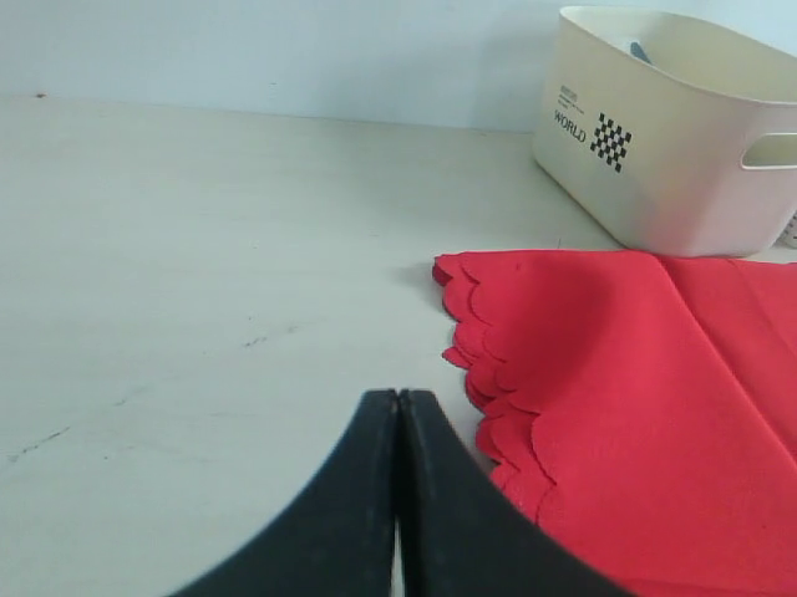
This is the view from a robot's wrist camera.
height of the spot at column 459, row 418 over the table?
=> About 0.0cm
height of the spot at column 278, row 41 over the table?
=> About 7.5cm
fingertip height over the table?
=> About 17.0cm
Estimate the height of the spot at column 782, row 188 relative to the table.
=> About 7.3cm
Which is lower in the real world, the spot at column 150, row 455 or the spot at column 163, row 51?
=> The spot at column 150, row 455
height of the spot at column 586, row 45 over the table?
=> About 13.0cm
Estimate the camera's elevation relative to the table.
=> About 26.6cm
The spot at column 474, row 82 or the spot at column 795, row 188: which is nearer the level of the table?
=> The spot at column 474, row 82
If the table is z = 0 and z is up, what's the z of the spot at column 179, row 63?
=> About 4.4cm
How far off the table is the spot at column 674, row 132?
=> About 10.7cm
